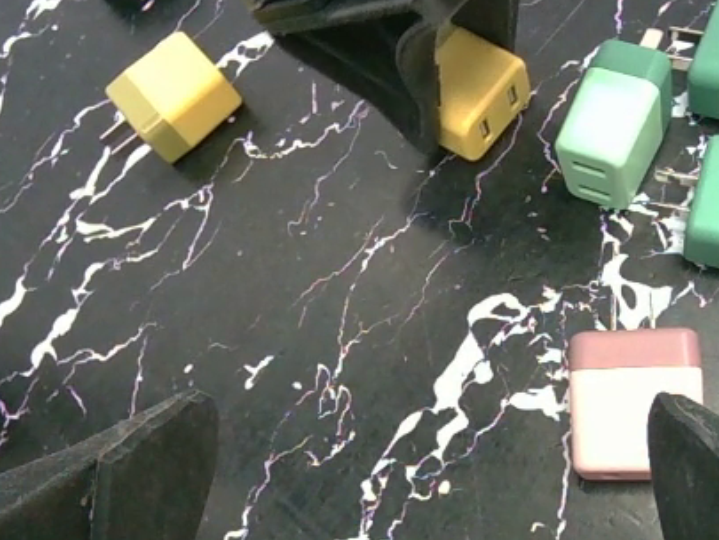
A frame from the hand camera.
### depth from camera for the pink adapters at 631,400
228 millimetres

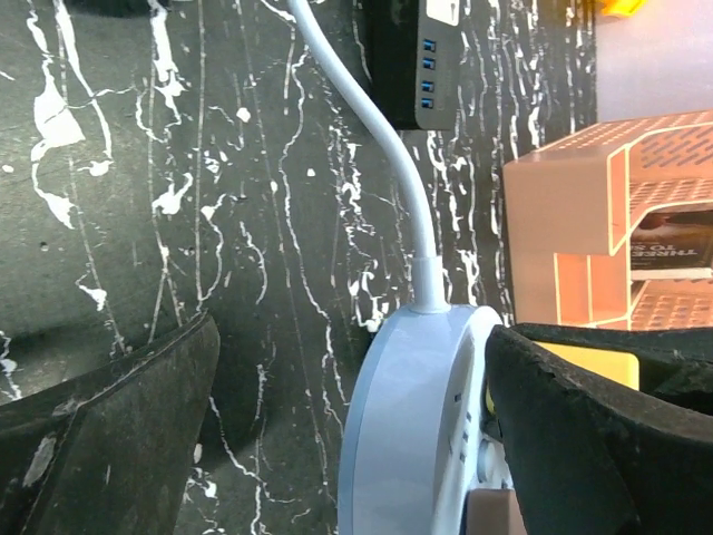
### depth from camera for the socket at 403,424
127 millimetres

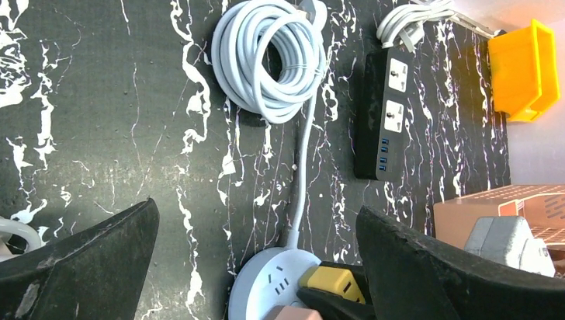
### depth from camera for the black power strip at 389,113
408 millimetres

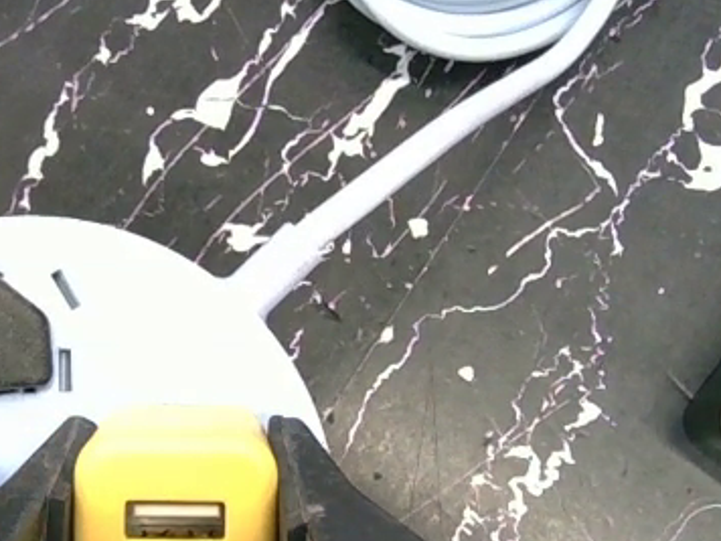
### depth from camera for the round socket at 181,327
154 millimetres

